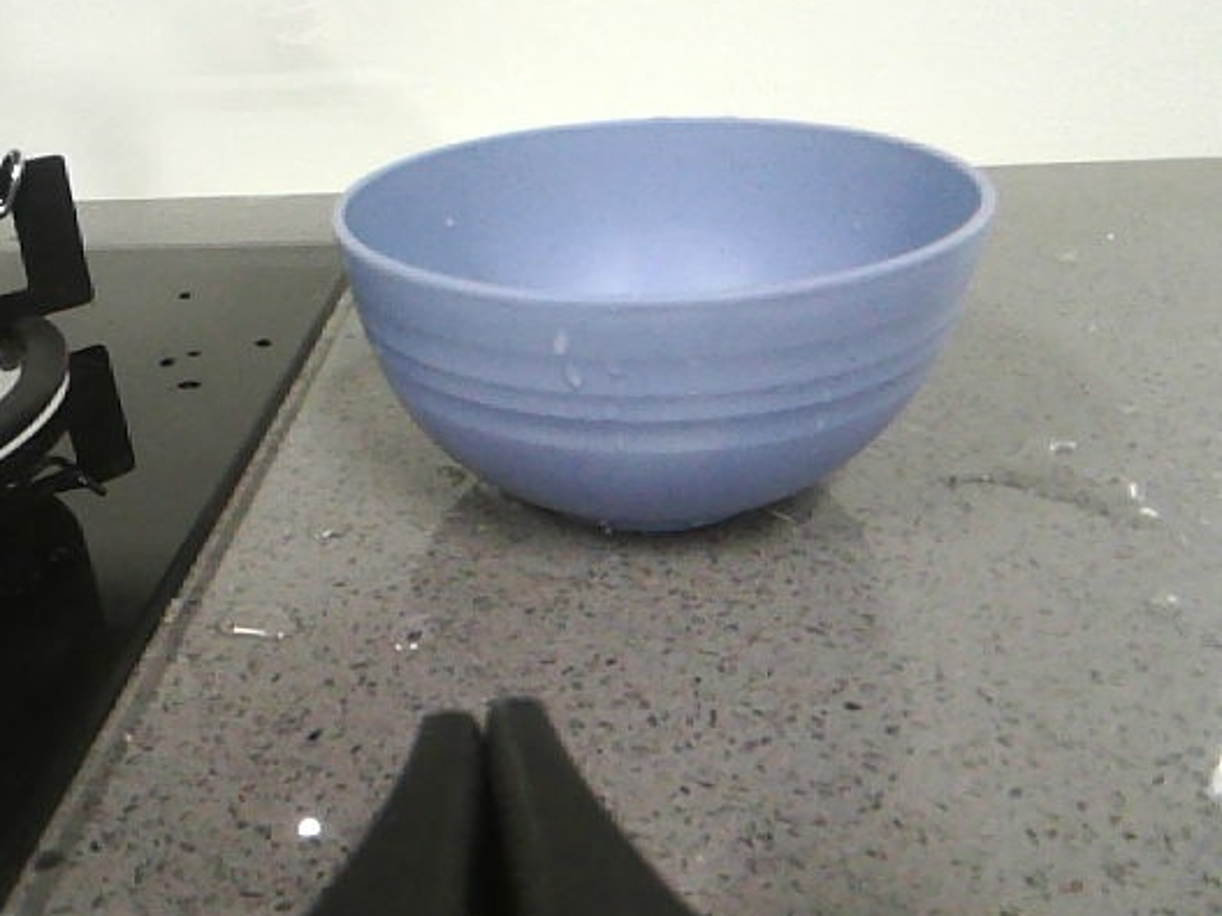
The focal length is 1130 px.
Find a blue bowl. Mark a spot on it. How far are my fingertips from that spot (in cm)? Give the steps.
Where the fingertips would meet: at (495, 790), depth ≈ 11.7 cm
Blue bowl: at (666, 323), depth ≈ 20.2 cm
Ahead = object depth - fingertip depth = 20.2 - 11.7 = 8.5 cm
Right of the fingertips ≈ 3.1 cm
Down from the fingertips ≈ -6.0 cm
Straight-line distance = sqrt(ahead^2 + right^2 + down^2) = sqrt(8.5^2 + 3.1^2 + (-6.0)^2) = 10.9 cm
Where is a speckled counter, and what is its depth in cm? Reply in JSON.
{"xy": [898, 717], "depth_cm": 21.2}
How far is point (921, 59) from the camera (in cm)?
53.2
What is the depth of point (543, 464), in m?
0.23
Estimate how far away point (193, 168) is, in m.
0.56
